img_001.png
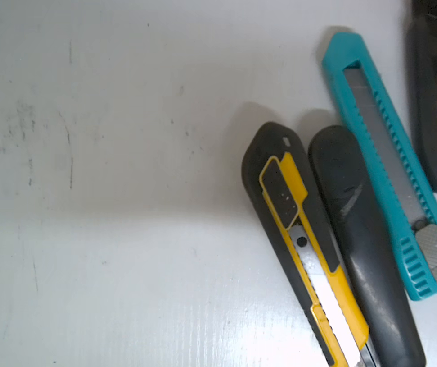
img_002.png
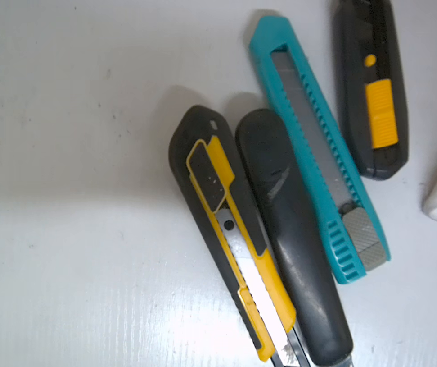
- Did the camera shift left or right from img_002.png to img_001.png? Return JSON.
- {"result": "left"}
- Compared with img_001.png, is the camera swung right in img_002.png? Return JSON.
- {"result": "yes"}
